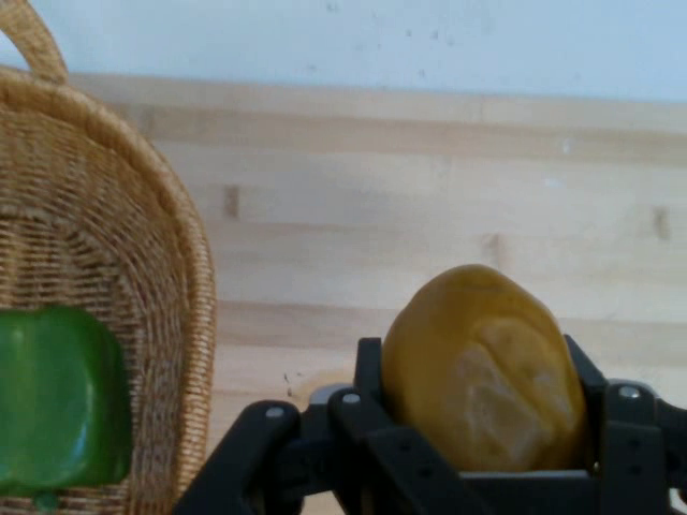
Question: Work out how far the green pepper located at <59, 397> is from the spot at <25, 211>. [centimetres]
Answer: 13.5 centimetres

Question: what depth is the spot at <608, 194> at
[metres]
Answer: 0.386 metres

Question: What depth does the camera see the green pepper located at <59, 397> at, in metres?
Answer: 0.267 metres

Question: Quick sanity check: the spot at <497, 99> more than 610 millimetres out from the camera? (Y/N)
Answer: N

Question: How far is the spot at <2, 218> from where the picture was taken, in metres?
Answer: 0.358 metres

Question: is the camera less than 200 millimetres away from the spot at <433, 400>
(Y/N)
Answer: Y

